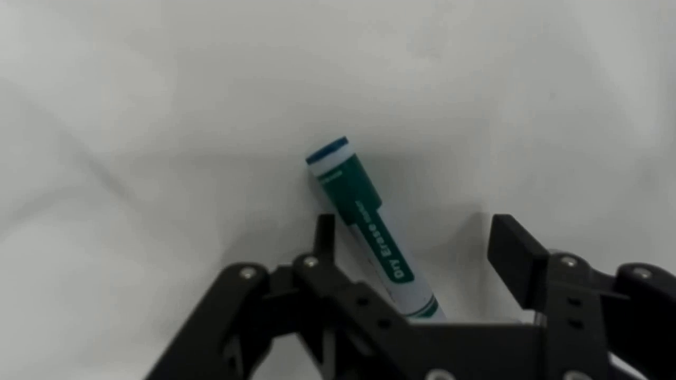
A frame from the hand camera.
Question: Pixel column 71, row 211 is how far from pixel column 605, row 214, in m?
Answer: 0.242 meters

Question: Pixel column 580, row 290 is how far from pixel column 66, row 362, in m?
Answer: 0.214 meters

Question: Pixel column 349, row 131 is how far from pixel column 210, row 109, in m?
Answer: 0.061 meters

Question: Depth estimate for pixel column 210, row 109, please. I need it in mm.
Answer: 167 millimeters

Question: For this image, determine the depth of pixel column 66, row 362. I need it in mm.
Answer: 182 millimeters

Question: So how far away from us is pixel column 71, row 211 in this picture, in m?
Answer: 0.171 meters

